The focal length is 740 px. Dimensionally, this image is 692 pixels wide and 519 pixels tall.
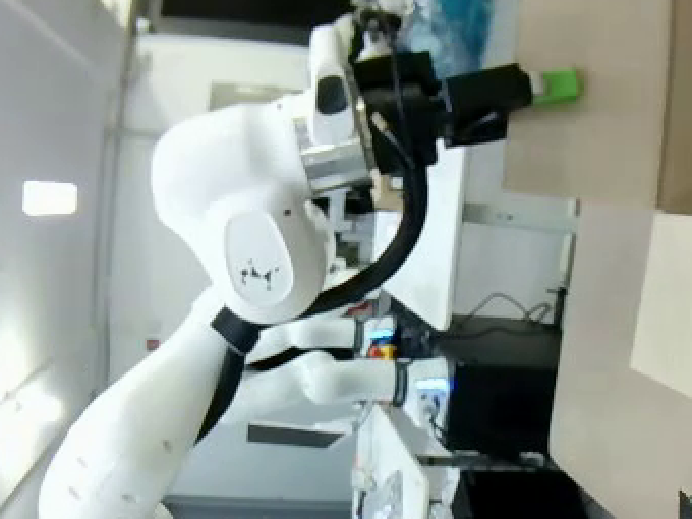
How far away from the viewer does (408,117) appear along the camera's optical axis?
557mm

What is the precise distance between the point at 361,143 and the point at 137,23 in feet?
19.61

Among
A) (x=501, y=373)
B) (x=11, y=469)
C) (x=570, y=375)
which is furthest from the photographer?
(x=11, y=469)

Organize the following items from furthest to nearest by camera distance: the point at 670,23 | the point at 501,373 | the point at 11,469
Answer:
the point at 11,469 → the point at 501,373 → the point at 670,23

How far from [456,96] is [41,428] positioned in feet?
14.59

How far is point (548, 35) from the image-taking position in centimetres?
55.5

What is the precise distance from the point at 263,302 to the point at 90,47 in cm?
509.9

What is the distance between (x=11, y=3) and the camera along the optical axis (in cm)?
353.3

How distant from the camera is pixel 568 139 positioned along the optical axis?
56.0 cm

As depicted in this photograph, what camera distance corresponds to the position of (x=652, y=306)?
51.9cm

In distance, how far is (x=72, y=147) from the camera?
193.30 inches

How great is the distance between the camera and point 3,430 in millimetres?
3675

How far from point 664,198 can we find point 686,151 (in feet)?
0.14

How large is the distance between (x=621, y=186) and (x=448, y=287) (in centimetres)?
124.3

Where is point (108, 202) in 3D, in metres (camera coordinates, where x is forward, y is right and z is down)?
(5.809, -1.915, -0.487)

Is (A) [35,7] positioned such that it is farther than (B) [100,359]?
No

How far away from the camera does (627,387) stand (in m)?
0.75

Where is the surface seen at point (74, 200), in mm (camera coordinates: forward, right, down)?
(5046, -1928, -449)

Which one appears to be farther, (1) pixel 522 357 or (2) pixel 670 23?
(1) pixel 522 357

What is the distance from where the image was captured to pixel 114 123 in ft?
18.98

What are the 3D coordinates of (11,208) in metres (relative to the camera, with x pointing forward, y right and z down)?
(3.848, -1.857, -0.320)

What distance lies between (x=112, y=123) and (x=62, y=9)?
1.47 metres

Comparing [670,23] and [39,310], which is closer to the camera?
[670,23]
